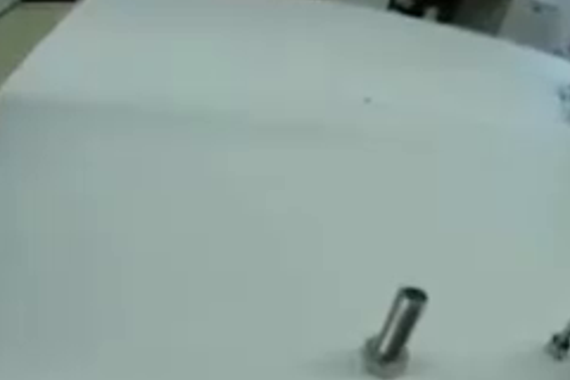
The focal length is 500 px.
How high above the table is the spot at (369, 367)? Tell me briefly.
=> Its height is 0.0 cm.
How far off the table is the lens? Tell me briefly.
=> It's 27.1 cm up.
